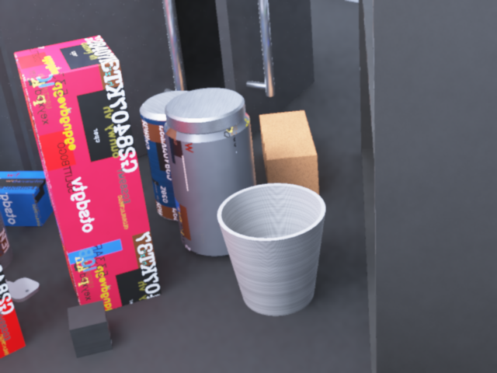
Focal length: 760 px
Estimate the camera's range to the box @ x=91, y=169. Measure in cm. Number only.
60.5

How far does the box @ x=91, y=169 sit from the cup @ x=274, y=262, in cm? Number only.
16.3

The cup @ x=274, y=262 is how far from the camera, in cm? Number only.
60.4

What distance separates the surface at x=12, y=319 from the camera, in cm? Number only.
62.1

